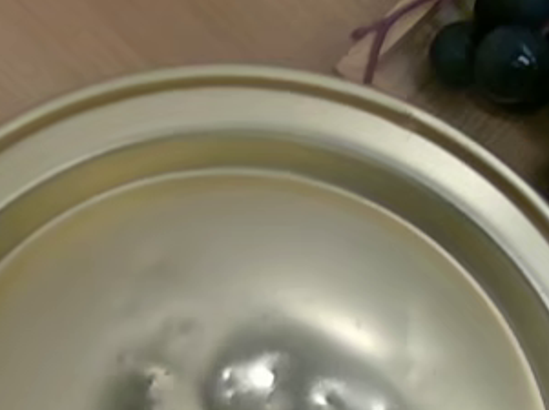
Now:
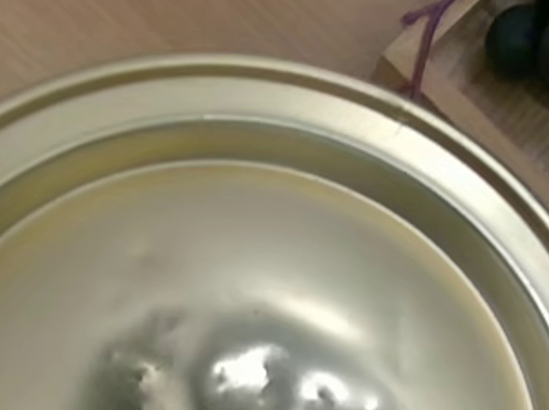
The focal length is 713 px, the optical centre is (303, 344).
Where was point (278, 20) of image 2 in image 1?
[240, 34]
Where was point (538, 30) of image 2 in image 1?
[474, 45]
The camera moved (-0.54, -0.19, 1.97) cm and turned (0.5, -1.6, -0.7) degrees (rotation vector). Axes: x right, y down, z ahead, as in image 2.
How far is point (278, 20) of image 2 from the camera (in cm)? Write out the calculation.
Same point in image 1: (240, 34)
Lens distortion: small
Without the rotation = (240, 34) rotated by (-0.5, 1.6, 0.7) degrees = (264, 41)
Disparity in y = 41 - 20 = 21 px
Pixels from centre = 41 - 344 = -303 px
Depth = (focal length * move down - pixels from centre * move ahead) / disparity = (713 * (-0.19) - (-303) * 1.97) / 21 = (-135.47 - (-596.91)) / 21 = 461.44 / 21 = 22.0 cm
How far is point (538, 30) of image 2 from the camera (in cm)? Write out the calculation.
Same point in image 1: (474, 45)
Lens distortion: small
Without the rotation = (474, 45) rotated by (-0.5, 1.6, 0.7) degrees = (498, 52)
Disparity in x = 498 - 538 = -40 px
Pixels from centre = 498 - 303 = 195 px
Depth = (focal length * move right - pixels from centre * move ahead) / disparity = (713 * (-0.54) - 195 * 1.97) / (-40) = (-385.02 - 384.15) / (-40) = -769.17 / (-40) = 19.2 cm
